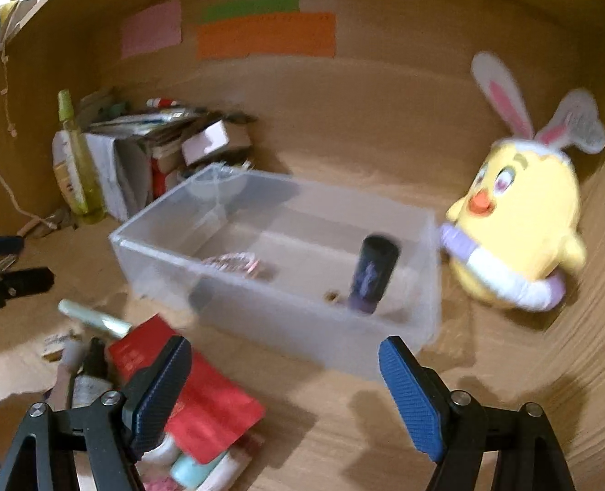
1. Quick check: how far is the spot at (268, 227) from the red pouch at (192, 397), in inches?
9.1
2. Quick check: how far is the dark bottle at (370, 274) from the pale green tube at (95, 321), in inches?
9.6
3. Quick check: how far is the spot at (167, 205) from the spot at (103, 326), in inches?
5.3
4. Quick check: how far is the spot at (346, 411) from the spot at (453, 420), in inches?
5.3
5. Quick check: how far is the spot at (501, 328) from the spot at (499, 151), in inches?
7.2
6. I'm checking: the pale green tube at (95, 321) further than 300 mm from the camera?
nope
